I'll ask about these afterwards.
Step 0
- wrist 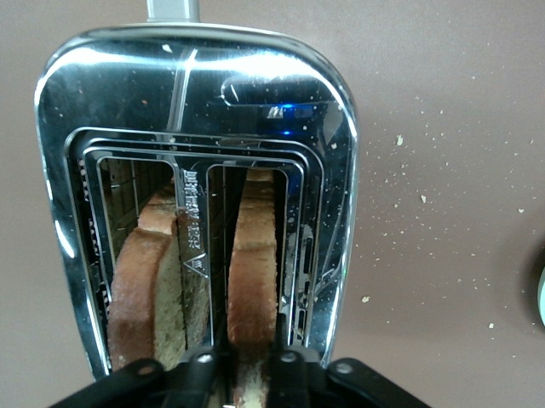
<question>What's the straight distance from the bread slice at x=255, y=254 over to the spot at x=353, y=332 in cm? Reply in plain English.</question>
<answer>Estimated: 31.6 cm.</answer>
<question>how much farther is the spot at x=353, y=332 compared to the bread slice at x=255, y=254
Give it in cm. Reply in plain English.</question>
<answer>Close to 26.6 cm.</answer>
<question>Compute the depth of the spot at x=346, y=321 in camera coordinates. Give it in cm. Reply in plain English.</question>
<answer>That's 39.9 cm.</answer>
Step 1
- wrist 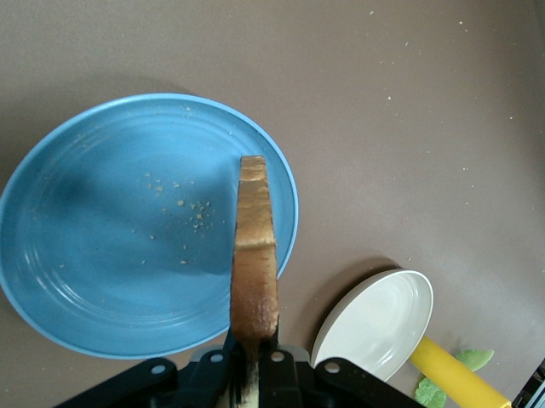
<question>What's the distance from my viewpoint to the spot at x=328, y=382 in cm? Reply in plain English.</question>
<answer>Its depth is about 10.3 cm.</answer>
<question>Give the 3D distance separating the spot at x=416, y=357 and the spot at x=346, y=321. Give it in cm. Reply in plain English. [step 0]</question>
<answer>It's about 10.5 cm.</answer>
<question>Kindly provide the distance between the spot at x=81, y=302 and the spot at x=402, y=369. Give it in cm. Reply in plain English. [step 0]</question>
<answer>Looks like 39.3 cm.</answer>
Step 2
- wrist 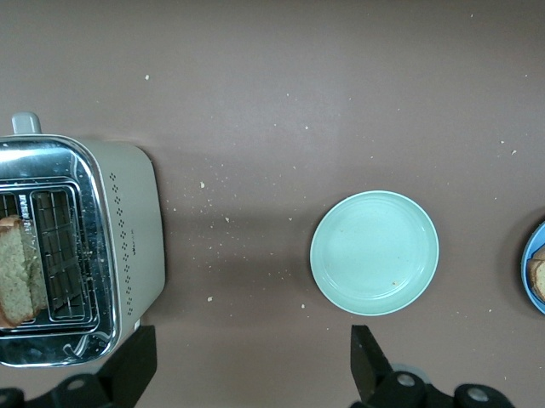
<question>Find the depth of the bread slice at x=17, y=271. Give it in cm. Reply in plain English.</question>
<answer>Roughly 32.5 cm from the viewpoint.</answer>
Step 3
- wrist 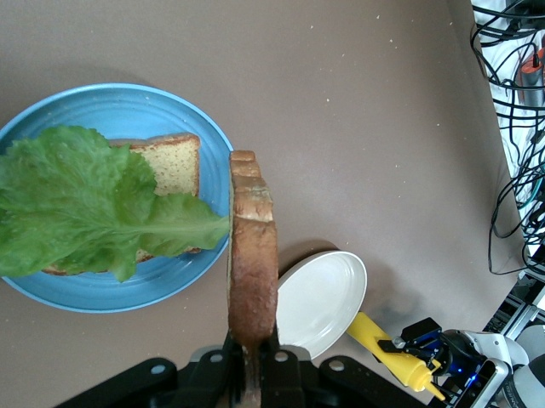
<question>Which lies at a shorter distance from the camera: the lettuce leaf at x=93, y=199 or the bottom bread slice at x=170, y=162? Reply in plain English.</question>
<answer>The lettuce leaf, it seems.</answer>
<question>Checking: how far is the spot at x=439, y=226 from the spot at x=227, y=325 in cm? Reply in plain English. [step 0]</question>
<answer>Close to 27.7 cm.</answer>
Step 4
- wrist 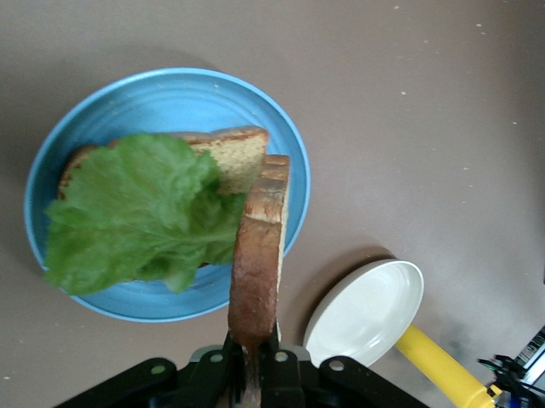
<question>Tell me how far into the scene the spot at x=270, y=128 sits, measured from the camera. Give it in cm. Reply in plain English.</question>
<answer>25.3 cm, roughly.</answer>
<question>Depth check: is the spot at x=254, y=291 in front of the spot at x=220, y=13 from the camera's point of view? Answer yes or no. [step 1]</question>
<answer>yes</answer>
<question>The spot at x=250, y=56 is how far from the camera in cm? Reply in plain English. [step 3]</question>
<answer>The camera is 29.8 cm from the spot at x=250, y=56.</answer>
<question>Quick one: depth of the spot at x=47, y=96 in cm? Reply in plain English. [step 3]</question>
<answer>It's about 23.1 cm away.</answer>
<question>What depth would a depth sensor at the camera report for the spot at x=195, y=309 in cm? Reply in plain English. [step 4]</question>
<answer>Roughly 28.6 cm from the viewpoint.</answer>
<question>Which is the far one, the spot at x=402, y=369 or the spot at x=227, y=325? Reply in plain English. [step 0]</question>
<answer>The spot at x=402, y=369.</answer>
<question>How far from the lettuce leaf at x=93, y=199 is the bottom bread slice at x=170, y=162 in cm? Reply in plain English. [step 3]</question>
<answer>Roughly 6.7 cm.</answer>
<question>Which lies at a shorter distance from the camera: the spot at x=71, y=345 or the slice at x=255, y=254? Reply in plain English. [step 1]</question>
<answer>Looks like the slice at x=255, y=254.</answer>
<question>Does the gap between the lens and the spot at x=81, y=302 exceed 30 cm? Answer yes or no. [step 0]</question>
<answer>no</answer>
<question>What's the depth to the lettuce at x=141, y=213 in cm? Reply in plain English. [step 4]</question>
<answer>Approximately 19.2 cm.</answer>
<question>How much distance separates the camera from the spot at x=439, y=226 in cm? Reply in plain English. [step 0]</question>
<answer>Approximately 34.2 cm.</answer>
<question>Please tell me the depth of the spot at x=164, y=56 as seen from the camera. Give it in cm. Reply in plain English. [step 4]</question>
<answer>That's 21.0 cm.</answer>
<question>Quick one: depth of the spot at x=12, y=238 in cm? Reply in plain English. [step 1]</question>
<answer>It's about 18.7 cm away.</answer>
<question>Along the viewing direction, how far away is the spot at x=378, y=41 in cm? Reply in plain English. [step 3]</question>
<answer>Roughly 37.2 cm from the viewpoint.</answer>
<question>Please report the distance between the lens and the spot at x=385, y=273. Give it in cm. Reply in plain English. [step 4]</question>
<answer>The spot at x=385, y=273 sits about 43.2 cm away.</answer>
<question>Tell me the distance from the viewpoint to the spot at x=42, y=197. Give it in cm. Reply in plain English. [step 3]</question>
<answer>Around 22.0 cm.</answer>
